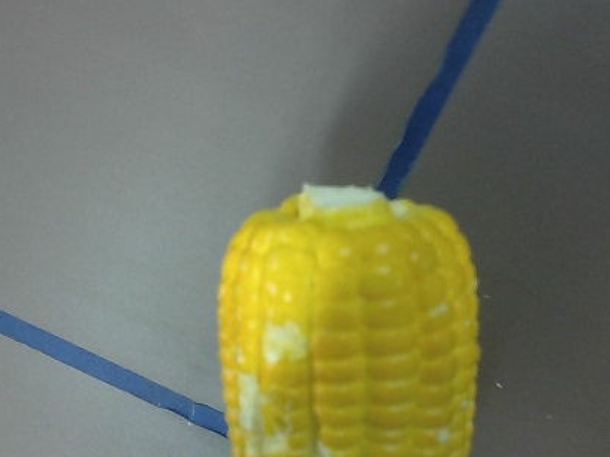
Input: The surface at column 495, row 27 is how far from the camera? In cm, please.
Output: 27.7 centimetres.
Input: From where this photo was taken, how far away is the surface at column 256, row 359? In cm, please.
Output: 12.1 centimetres.
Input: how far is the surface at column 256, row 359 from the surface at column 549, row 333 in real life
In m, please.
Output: 0.204 metres.
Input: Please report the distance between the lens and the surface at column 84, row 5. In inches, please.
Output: 11.1 inches.
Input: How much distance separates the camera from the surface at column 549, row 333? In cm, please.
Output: 29.1 centimetres.
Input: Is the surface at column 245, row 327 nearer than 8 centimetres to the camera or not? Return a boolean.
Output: False
